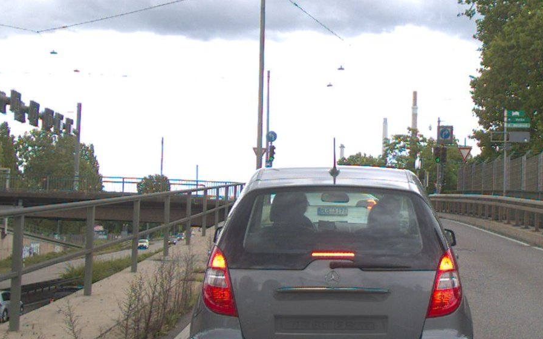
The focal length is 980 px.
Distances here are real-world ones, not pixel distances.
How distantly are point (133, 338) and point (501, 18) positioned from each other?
37.5 meters

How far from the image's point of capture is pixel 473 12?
43531 millimetres

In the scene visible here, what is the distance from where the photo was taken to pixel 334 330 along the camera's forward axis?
5653 millimetres

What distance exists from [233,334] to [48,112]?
65446 millimetres

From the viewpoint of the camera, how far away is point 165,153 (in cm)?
5678

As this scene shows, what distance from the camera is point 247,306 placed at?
5.78 m

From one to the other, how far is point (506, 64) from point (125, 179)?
27363mm

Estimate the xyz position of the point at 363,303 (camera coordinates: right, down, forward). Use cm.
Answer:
(54, 75, 568)

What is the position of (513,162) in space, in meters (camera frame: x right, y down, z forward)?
(8.56, -0.26, 34.06)

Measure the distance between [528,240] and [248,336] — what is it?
19015 millimetres

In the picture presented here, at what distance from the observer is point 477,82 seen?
43.1 metres

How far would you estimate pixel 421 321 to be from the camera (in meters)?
5.63

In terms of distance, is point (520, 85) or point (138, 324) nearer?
point (138, 324)

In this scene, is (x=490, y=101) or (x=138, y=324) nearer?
(x=138, y=324)

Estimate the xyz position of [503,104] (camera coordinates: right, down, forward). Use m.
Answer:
(9.64, -2.58, 39.86)

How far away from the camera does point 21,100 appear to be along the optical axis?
205 ft

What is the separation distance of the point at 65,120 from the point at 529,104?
4323 cm

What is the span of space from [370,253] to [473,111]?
38577mm

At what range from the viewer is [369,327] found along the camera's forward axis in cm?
567

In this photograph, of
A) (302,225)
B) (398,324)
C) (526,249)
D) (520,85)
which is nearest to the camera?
(398,324)

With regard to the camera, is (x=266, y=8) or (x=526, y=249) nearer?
(x=526, y=249)

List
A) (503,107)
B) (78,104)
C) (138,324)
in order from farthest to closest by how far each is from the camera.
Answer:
(78,104) > (503,107) > (138,324)

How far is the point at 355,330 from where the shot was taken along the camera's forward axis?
564cm
